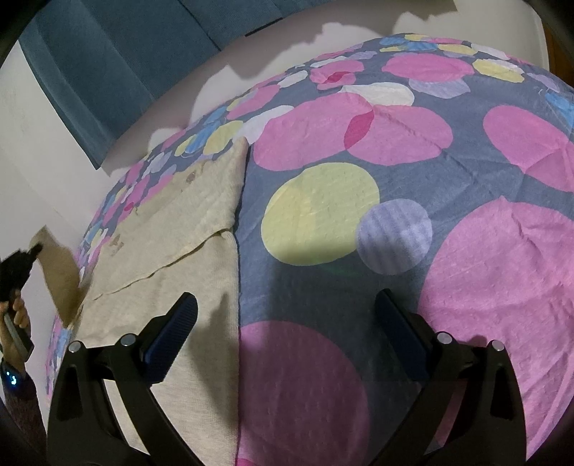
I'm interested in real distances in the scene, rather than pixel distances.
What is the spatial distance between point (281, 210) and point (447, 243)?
4.96 inches

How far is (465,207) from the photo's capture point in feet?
0.325

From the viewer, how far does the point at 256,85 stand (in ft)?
1.795

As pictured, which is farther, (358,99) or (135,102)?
(135,102)

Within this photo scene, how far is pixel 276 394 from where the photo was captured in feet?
0.298

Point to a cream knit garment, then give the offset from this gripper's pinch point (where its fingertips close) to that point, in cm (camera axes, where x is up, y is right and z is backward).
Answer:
(172, 251), offset (1.6, -12.4, -8.5)

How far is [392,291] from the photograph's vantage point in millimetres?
99

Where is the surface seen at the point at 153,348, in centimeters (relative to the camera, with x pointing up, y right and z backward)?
(-4.3, -5.0, -6.3)

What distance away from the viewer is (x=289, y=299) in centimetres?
12.5

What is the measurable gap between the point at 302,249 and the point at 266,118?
0.907 feet

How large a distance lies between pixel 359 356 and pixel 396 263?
2.03 inches

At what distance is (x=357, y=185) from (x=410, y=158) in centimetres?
4.9

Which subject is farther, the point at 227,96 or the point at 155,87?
the point at 227,96

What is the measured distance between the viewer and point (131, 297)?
20.9 centimetres

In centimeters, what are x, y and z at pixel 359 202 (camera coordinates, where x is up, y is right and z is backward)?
(2.0, 5.0, -14.5)

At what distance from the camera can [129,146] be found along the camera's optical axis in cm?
65.4

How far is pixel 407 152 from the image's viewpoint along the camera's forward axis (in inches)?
5.86

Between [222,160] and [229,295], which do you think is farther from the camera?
[222,160]
